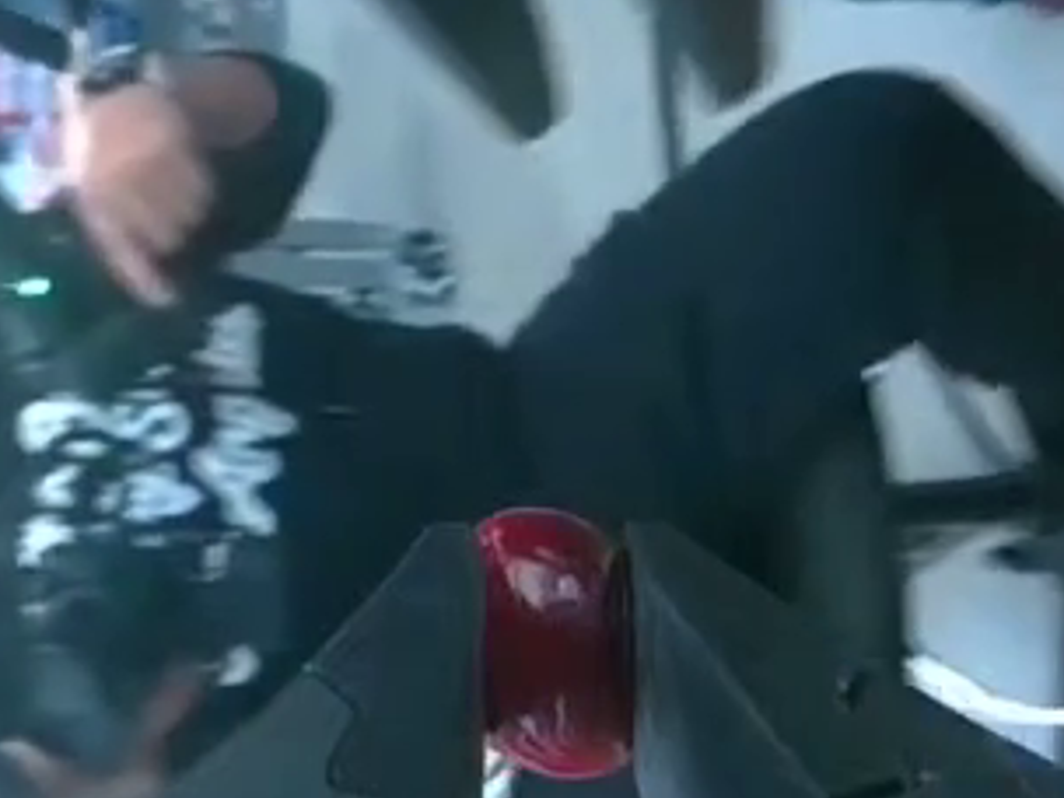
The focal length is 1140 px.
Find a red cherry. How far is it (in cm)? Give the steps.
Position in the image: (558, 628)
Opposite edges: (549, 514), (563, 780)
Apparent span = sqrt((563 - 549)**2 + (780 - 514)**2) = 266 px
Physical span ~ 2.3 cm
Distance = focal length * physical span / apparent span = 1140 * 2.3 / 266 = 9.9 cm
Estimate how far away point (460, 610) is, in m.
0.086
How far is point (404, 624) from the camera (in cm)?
8.2
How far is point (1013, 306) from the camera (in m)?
0.682
